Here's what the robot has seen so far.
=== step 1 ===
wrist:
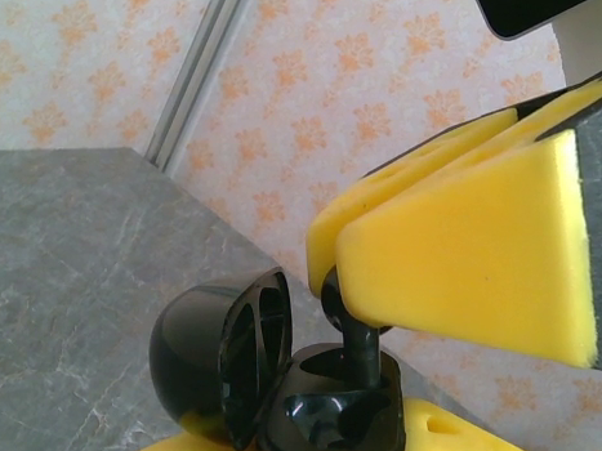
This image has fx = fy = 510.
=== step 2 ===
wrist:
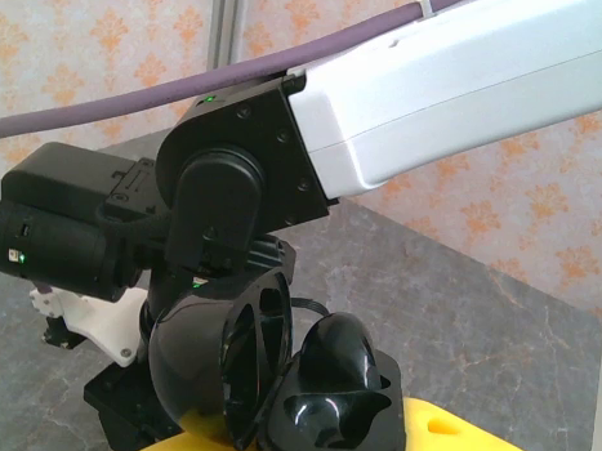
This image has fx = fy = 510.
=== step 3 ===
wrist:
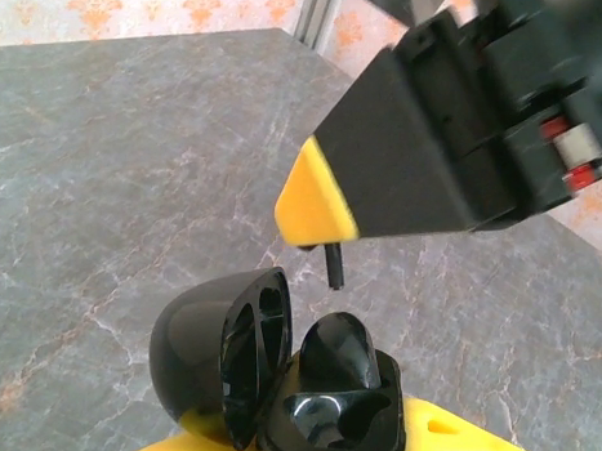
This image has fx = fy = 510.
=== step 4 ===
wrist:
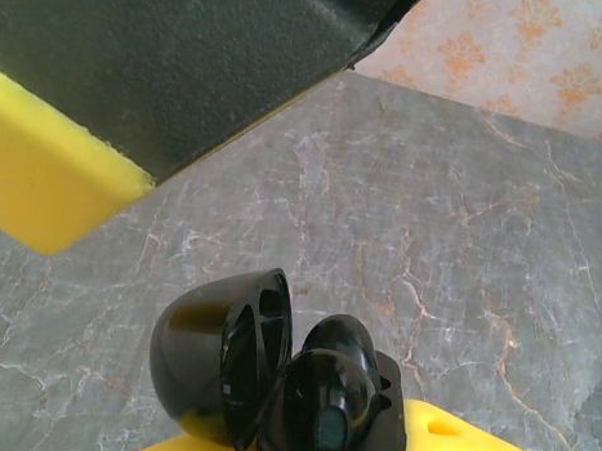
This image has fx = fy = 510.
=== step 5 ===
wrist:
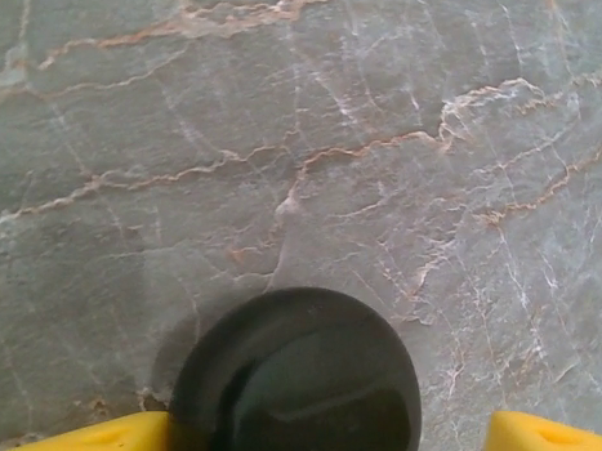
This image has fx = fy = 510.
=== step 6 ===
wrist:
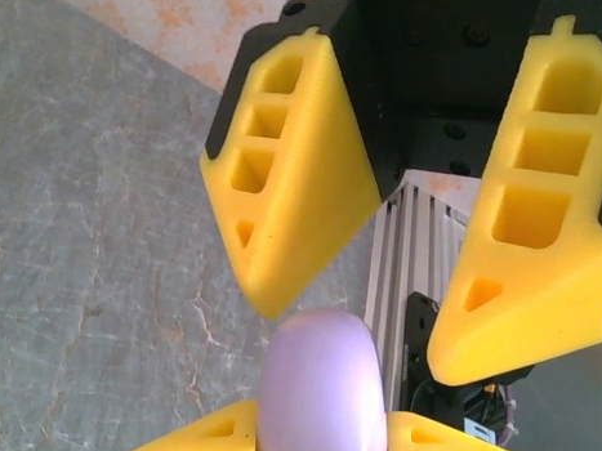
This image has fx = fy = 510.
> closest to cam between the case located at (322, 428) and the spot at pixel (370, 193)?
Pretty sure it's the case located at (322, 428).
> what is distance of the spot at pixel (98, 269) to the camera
It's about 40.5 cm away.
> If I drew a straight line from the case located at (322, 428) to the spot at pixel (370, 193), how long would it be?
Straight line: 8.9 cm.
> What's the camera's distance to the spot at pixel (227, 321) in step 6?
I'd estimate 43.2 cm.
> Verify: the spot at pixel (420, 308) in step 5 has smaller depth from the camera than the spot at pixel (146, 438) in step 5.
No
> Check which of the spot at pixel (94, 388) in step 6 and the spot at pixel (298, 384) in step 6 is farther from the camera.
It's the spot at pixel (94, 388) in step 6.
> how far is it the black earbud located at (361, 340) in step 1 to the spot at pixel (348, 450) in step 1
~2.3 cm
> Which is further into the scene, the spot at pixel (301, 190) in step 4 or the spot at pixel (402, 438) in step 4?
The spot at pixel (301, 190) in step 4 is farther.
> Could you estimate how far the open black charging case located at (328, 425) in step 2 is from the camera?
The depth is 7.4 cm.
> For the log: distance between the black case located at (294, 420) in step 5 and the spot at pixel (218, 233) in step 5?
Approximately 4.0 cm.
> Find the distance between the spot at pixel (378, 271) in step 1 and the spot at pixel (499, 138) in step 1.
I get 3.5 cm.
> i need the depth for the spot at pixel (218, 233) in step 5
10.3 cm, roughly.
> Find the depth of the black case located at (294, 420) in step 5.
Close to 8.3 cm.
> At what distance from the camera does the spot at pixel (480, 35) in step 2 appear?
I'd estimate 18.3 cm.
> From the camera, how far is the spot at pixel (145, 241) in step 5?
That's 9.7 cm.
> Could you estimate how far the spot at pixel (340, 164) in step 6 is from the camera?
I'd say 12.9 cm.
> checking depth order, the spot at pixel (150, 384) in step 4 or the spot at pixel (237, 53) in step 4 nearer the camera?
That's the spot at pixel (237, 53) in step 4.
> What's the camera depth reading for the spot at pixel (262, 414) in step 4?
Estimated at 7.3 cm.
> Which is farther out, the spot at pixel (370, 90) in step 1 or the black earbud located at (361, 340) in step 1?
The spot at pixel (370, 90) in step 1.
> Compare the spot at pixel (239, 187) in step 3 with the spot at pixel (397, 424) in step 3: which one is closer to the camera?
The spot at pixel (397, 424) in step 3 sits closer.
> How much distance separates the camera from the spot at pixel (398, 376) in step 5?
Around 9.4 cm.
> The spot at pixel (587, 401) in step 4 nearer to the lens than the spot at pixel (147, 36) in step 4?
No
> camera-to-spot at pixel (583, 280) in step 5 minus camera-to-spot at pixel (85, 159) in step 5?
The spot at pixel (583, 280) in step 5 sits 5.2 cm further back.
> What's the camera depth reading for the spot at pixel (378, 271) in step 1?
Its depth is about 8.1 cm.
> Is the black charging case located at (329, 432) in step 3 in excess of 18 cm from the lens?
No
